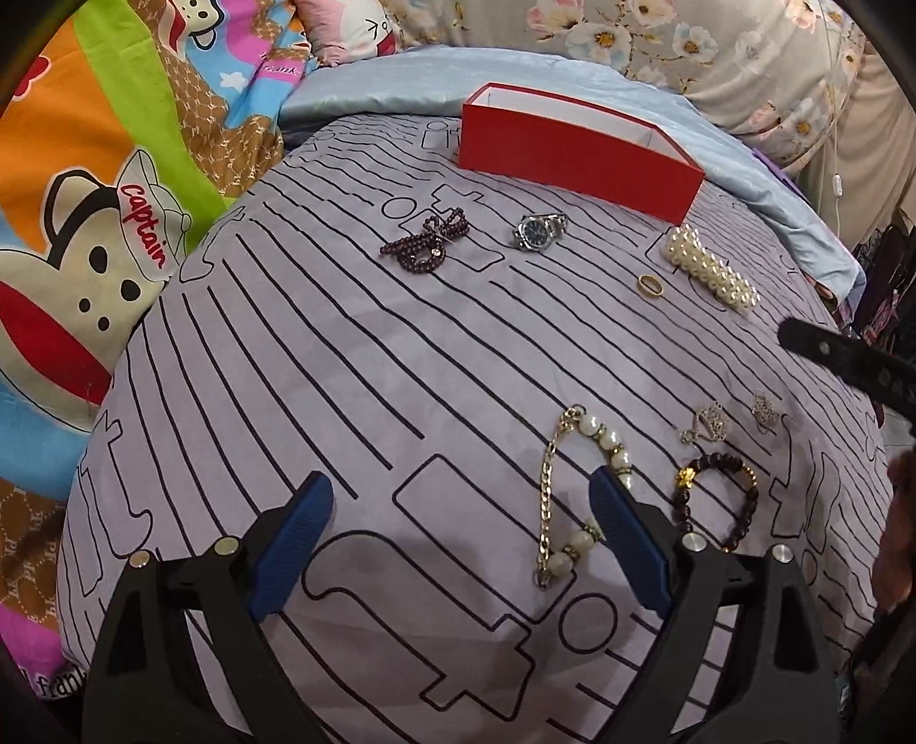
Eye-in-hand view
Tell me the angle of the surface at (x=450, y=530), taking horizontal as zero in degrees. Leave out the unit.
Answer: 0
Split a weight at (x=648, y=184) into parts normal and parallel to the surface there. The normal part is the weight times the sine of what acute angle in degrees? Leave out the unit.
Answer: 1
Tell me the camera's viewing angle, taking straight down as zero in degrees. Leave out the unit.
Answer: 33
